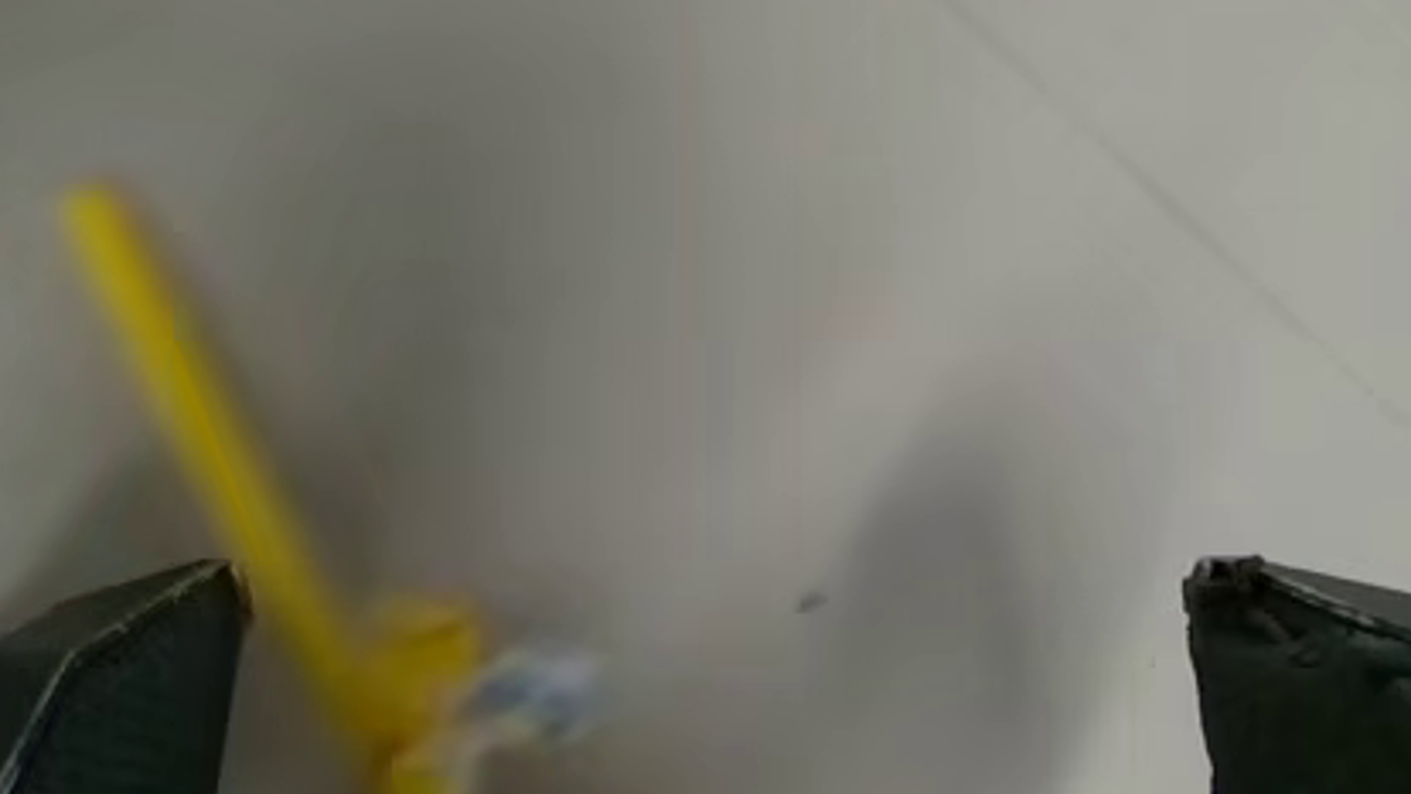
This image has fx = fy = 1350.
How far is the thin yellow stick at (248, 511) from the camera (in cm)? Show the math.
Physical span ≈ 4.7 cm
Endpoints: (82, 190), (370, 747)
Apparent span = √((370 - 82)² + (747 - 190)²) = 627 px
Distance from the camera = focal length × physical span / apparent span = 1350 × 4.7 / 627 = 10.1 cm
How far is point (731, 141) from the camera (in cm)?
12.9
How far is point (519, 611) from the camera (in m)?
0.104
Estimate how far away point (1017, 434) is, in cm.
13.2
